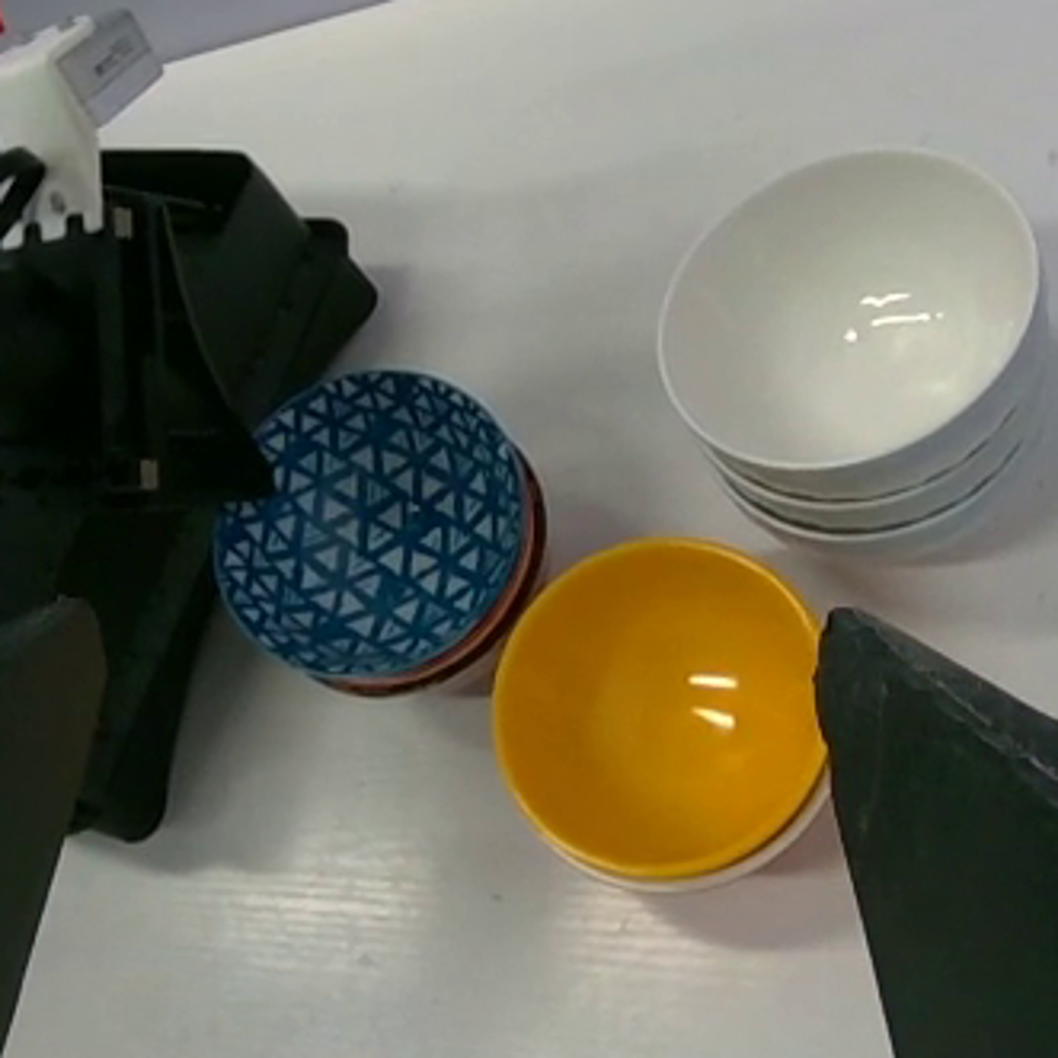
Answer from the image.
[request] Determine whether the blue bowl at (388, 541) is narrower than 200 millimeters. Write 1 for yes and 0 for no.
[reply] 1
[request] the depth at the blue bowl at (388, 541)? Use mm. A rough figure will do. Digits only.
[reply] 490
[request] how far is the blue bowl at (388, 541) from the yellow bowl at (650, 707) in real life
Use mm. A rough figure will do. Digits only.
[reply] 122
